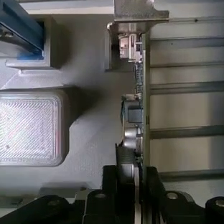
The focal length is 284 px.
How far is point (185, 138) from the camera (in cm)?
24.9
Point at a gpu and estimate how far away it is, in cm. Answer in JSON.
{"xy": [138, 106], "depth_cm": 14.6}
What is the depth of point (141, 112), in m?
0.143
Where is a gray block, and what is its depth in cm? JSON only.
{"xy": [28, 128], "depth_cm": 10.2}
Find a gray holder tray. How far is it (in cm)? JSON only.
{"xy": [84, 92], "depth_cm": 24.1}
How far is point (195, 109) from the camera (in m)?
0.249
